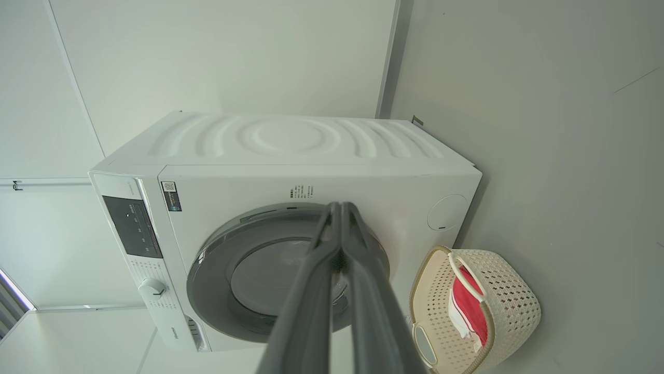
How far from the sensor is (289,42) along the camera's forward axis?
0.893m

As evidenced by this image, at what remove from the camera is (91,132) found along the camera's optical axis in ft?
3.664

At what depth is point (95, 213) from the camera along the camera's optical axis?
1335mm

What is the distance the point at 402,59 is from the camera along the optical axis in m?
1.062

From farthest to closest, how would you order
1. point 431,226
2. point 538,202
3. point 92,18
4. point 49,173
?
point 49,173
point 92,18
point 431,226
point 538,202

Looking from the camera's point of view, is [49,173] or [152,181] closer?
[152,181]

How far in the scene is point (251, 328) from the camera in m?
0.668

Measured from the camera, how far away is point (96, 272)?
151.4 cm

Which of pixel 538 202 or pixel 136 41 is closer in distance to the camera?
pixel 538 202

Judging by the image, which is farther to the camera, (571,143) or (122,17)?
(122,17)

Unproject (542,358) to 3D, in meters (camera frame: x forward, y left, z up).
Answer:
(0.458, -0.400, -0.283)

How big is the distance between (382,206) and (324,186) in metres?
0.140

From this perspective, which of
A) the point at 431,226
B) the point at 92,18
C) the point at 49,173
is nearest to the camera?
the point at 431,226

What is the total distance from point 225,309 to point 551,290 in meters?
0.691

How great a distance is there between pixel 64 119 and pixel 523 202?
1.731 metres

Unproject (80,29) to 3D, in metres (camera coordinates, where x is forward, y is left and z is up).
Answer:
(0.837, 0.882, 0.633)

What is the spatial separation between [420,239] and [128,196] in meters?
0.633

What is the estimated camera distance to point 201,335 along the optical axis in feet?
2.272

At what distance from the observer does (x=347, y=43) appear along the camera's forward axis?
3.037 ft

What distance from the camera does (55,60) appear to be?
94.5 cm

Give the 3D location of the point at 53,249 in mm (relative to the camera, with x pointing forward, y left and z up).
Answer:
(1414, 1622, -237)

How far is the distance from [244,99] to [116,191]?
2.109ft

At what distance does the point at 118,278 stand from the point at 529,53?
214.7cm
